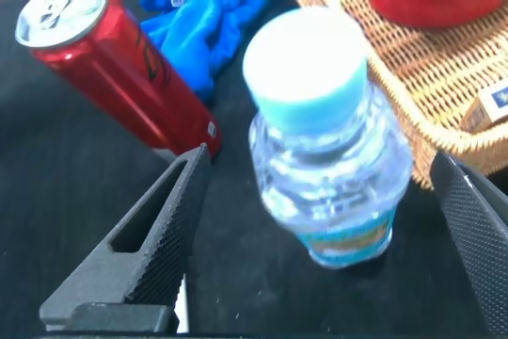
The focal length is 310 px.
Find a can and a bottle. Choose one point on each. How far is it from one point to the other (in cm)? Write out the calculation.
Can: at (84, 36), depth ≈ 15.1 cm
Bottle: at (332, 158), depth ≈ 9.2 cm
Offset in the image plane ≈ 13.3 cm
Depth offset = 15.1 − 9.2 = 5.9 cm
Total distance = √(offset in the image plane² + depth offset²) = √(13.3² + 5.9²) = 14.5 cm
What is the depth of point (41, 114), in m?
0.351
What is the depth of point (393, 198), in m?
0.112
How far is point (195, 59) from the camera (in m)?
0.280
